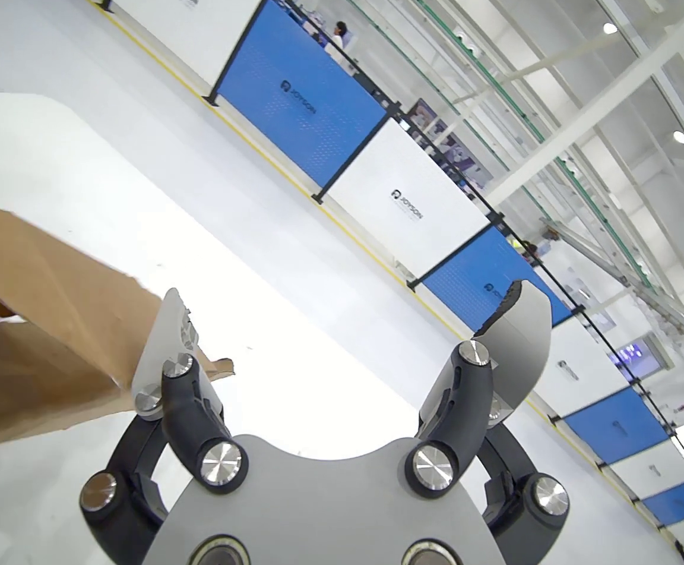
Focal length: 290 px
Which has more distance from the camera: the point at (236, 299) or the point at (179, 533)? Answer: I'd go with the point at (236, 299).
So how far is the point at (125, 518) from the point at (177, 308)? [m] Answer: ~0.063 m
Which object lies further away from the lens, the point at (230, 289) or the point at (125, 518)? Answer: The point at (230, 289), it's more distant.
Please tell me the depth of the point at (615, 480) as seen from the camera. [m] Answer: 3.734 m from the camera.
